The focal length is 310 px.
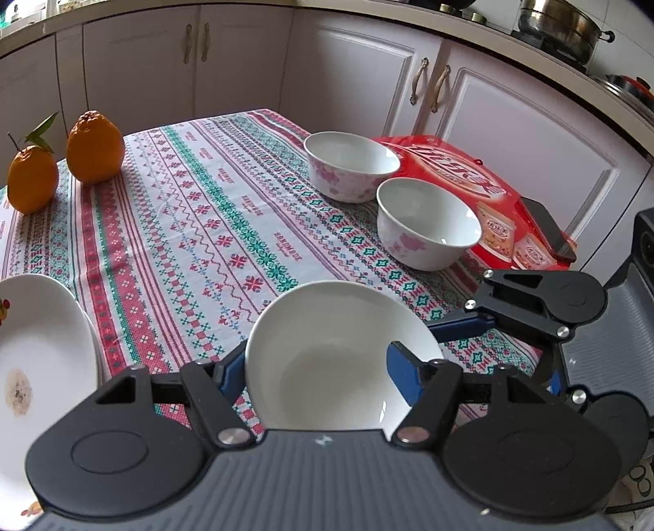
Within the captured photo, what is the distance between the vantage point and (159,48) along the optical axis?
2.081 feet

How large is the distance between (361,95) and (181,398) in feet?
3.131

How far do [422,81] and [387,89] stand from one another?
120 mm

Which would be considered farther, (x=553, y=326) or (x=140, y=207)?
(x=140, y=207)

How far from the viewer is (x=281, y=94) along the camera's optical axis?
3.542 feet

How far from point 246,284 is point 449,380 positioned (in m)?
0.185

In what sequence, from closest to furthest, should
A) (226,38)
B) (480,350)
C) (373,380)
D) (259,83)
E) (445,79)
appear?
1. (373,380)
2. (480,350)
3. (445,79)
4. (226,38)
5. (259,83)

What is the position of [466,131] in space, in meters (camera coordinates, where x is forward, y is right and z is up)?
(0.648, 0.360, 0.361)

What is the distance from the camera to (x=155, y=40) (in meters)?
0.605

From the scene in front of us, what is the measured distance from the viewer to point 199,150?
0.374m

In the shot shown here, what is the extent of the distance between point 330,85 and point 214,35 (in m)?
0.437

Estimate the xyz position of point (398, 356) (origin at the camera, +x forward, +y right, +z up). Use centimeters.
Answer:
(12.5, 3.2, -3.5)

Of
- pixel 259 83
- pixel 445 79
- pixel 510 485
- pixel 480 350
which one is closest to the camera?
pixel 510 485

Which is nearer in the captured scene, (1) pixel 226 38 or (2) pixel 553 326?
(2) pixel 553 326

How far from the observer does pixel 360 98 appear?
0.826 metres

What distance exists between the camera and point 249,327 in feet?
0.695

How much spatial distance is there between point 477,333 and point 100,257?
1.004 feet

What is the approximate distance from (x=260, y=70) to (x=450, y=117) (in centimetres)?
72.0

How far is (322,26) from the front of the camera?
77.1cm

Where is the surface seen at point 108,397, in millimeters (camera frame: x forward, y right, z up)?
(69, -65, -37)

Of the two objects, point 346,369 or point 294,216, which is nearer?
point 346,369

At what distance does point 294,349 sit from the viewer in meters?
0.153

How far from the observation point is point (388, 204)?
0.972 ft
